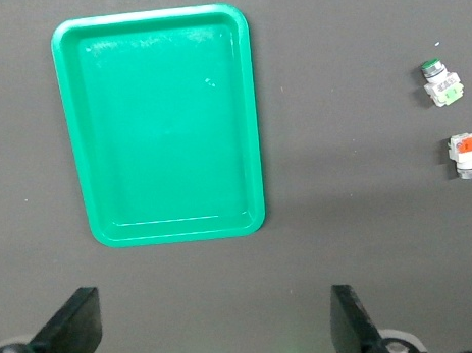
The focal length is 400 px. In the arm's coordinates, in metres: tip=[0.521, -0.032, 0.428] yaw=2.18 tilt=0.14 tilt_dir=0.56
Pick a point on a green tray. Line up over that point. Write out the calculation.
Green tray: at (162, 122)
Spot straight below the gripper: (236, 138)
Gap right in the image ≈ -0.106 m
Gap up in the image ≈ 0.026 m
Image right, in the arm's axes = (cos(yaw), sin(yaw)) = (cos(2.18), sin(2.18)) = (-0.572, 0.820)
Image up, in the arm's axes = (-sin(yaw), cos(yaw)) = (-0.820, -0.572)
Move = gap right × image right + gap up × image up = -0.106 × (-0.572, 0.820) + 0.026 × (-0.820, -0.572) = (0.039, -0.102) m
Goal = tip + move = (0.521, -0.032) + (0.039, -0.102) = (0.560, -0.134) m
Distance to move = √(0.039² + (-0.102)²) = 0.109 m
Already lined up (within 0.02 m)? 0.109 ≥ 0.02, so no
